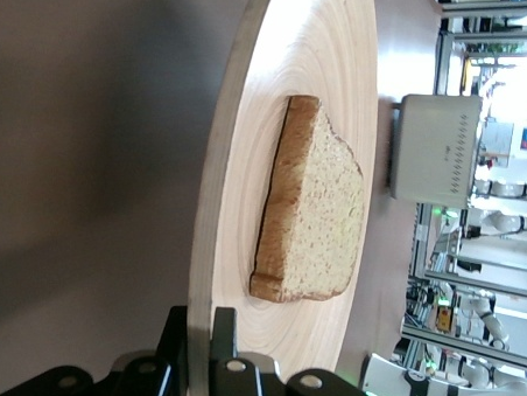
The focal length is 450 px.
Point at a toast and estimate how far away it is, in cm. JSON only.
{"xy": [317, 207], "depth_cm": 27.2}
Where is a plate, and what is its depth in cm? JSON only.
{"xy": [324, 34], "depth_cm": 27.4}
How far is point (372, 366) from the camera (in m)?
1.110
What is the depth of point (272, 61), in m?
0.221
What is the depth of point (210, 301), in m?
0.139
